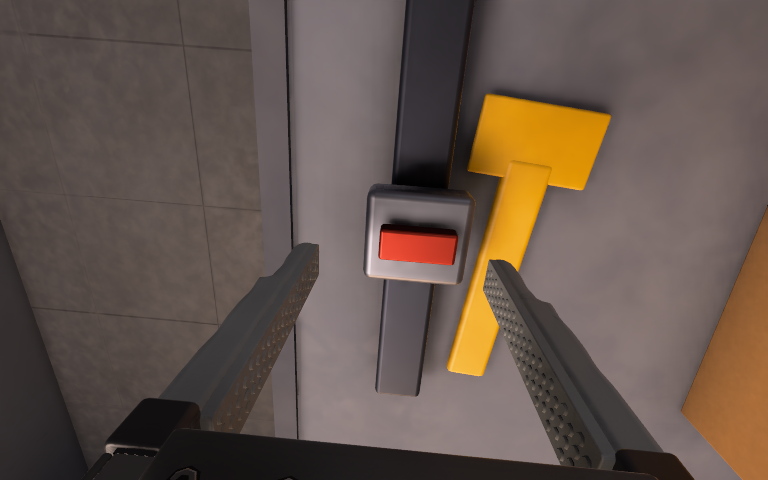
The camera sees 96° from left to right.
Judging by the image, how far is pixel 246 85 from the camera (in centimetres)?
95.8

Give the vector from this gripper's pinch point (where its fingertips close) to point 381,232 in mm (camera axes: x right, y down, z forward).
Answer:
(-10, -17, 15)

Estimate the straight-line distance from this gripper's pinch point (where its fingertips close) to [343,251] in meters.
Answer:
0.091

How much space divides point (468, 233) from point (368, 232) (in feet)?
0.183

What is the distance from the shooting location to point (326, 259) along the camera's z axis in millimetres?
253

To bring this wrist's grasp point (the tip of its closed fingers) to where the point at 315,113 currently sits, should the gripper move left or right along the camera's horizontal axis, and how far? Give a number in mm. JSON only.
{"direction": "left", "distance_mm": 52}

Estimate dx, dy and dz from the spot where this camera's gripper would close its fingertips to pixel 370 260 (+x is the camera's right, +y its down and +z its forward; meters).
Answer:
(-0.017, -0.001, 0.032)

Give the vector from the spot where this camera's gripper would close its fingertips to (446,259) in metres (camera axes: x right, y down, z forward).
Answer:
(0.025, -0.003, 0.018)

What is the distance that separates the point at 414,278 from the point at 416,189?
5.2 cm

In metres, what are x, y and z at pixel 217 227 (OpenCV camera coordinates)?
(-0.541, -0.041, 1.118)

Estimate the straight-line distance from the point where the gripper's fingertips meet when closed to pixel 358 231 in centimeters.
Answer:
8.3

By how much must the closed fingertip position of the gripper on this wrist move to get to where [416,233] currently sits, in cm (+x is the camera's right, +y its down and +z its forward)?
(0.8, -1.7, 1.4)

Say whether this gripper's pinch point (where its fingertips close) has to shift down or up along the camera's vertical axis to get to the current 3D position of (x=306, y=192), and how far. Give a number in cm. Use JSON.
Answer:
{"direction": "up", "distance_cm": 4.6}

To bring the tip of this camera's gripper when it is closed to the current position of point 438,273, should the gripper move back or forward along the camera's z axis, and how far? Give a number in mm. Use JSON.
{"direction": "forward", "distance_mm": 32}

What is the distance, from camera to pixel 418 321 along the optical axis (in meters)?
0.241

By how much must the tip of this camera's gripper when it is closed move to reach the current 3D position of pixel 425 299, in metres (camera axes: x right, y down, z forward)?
(0.019, 0.027, 0.067)

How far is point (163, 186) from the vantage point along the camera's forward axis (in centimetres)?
107.7

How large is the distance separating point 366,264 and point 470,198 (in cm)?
6.9

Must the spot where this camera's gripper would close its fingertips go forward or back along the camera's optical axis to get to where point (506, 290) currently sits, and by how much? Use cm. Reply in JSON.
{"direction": "back", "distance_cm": 3.2}

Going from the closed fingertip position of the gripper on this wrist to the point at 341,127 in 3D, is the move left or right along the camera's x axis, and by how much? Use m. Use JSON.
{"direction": "left", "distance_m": 0.036}
